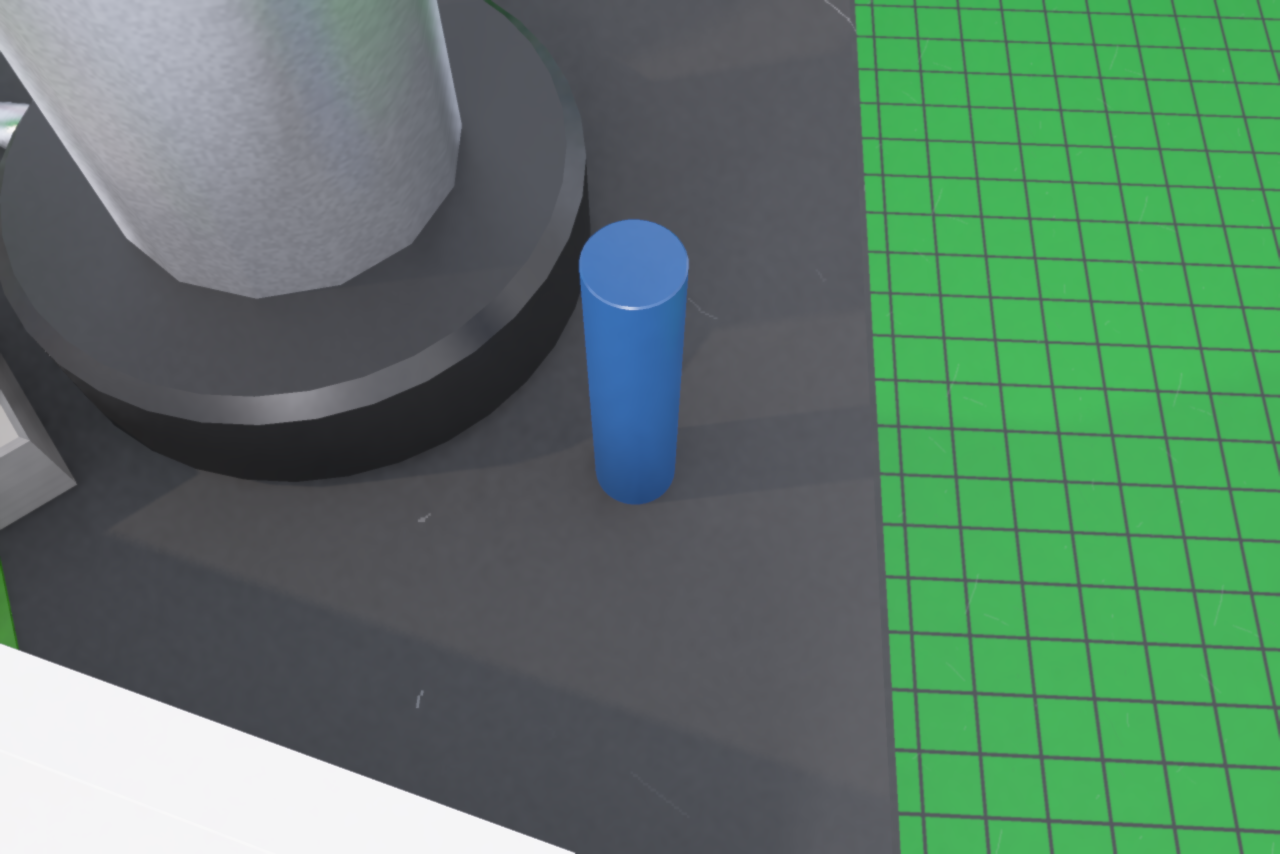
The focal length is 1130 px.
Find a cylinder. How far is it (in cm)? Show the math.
Position in the image: (634, 354)
Edge pixels: (587, 362), (681, 362)
Size in pixels = 681 - 587 = 94 px
Actual size: about 1.6 cm
Depth = focal length * actual size / size in pixels = 1130 * 1.6 / 94 = 19.2 cm
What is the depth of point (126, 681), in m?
0.23
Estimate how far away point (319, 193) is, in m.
0.20
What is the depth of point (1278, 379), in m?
0.99
